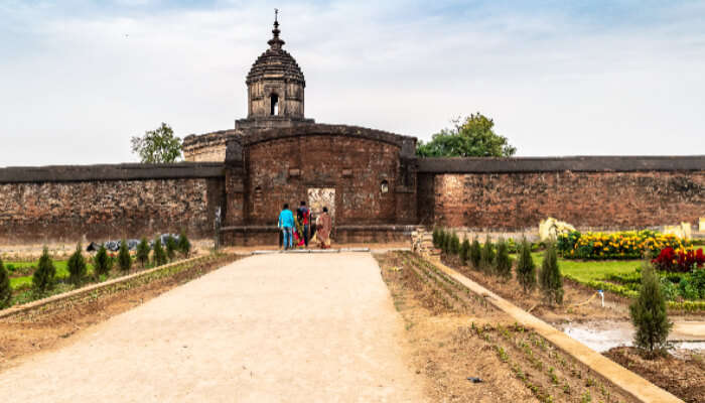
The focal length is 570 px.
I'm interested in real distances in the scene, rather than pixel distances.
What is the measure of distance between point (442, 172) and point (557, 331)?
1624cm

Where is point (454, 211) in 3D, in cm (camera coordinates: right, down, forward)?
(392, 37, 2202)

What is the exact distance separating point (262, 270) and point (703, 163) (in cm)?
1865

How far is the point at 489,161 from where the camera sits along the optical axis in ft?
73.0

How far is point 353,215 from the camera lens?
70.8ft

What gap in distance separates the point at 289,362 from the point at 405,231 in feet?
52.5

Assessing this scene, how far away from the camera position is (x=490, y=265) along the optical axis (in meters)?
12.3

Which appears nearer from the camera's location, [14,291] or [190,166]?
[14,291]

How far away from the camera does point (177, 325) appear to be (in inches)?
279

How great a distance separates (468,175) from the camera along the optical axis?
72.6ft

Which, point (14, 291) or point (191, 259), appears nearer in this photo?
point (14, 291)

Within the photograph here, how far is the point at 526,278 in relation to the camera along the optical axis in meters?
9.76

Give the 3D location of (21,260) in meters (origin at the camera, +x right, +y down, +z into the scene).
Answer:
(-10.62, 1.89, 18.44)

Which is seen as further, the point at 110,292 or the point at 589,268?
the point at 589,268

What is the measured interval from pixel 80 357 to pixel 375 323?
3323 millimetres

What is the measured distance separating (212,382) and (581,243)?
42.3 ft

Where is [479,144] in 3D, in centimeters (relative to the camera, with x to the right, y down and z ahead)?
(882, -394, 3978)

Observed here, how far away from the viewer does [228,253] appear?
59.3 feet

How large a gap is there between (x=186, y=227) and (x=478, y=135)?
80.8ft

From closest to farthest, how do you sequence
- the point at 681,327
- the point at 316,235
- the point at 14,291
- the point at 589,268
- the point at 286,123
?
the point at 681,327
the point at 14,291
the point at 589,268
the point at 316,235
the point at 286,123

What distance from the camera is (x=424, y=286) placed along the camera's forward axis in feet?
33.2

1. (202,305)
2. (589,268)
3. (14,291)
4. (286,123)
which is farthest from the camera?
(286,123)

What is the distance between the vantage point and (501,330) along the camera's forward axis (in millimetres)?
6281
